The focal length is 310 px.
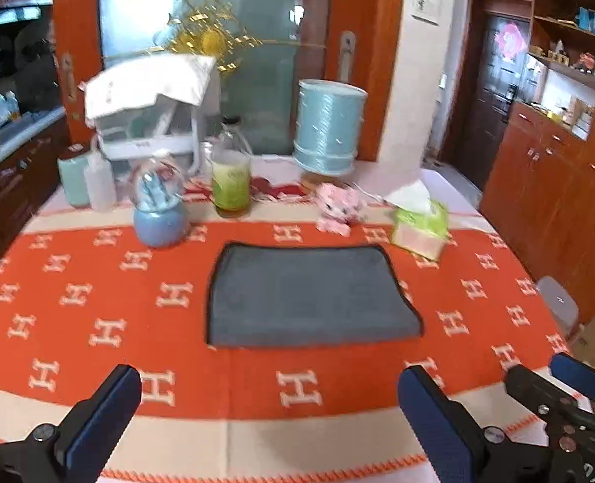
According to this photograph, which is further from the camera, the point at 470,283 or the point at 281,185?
the point at 281,185

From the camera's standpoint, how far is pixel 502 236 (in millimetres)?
1954

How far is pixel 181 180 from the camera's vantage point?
1.584ft

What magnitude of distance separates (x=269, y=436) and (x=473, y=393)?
0.29 metres

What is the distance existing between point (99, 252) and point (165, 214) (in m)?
0.15

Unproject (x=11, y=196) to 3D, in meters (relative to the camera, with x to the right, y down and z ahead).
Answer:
(-1.455, -0.305, 1.064)

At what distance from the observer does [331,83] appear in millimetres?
612

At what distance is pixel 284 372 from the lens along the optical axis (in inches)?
13.68

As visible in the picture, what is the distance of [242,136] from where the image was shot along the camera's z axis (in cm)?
51.0

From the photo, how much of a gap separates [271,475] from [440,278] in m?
0.43

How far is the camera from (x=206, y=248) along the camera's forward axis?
1.673 ft

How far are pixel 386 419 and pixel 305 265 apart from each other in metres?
0.26

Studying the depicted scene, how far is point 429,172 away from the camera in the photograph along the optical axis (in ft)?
2.99

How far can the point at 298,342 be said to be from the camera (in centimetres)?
36.9

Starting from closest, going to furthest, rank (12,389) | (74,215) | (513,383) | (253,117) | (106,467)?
(513,383) < (106,467) < (12,389) < (74,215) < (253,117)

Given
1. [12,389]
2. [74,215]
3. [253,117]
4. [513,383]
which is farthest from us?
[253,117]

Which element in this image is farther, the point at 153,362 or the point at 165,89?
the point at 165,89

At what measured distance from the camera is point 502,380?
1.169 ft

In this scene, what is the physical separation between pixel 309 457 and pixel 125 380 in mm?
265

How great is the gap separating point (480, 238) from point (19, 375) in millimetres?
934

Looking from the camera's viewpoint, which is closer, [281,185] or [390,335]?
[390,335]

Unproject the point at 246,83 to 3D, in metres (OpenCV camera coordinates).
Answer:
(-0.129, -0.438, 0.760)

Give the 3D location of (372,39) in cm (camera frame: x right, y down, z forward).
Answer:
(21.5, -55.0, 68.3)
